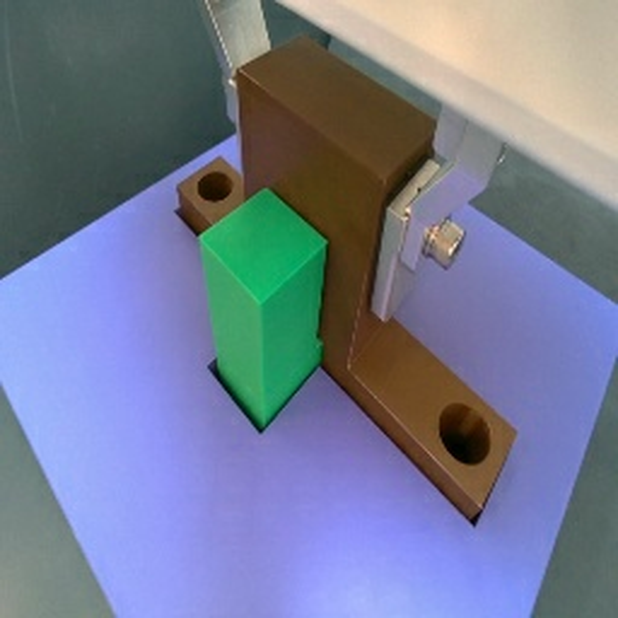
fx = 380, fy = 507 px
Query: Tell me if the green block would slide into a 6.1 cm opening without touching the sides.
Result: yes
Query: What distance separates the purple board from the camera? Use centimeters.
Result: 13.1 cm
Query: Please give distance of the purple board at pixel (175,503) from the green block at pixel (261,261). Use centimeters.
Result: 7.1 cm
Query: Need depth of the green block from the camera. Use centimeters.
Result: 11.7 cm
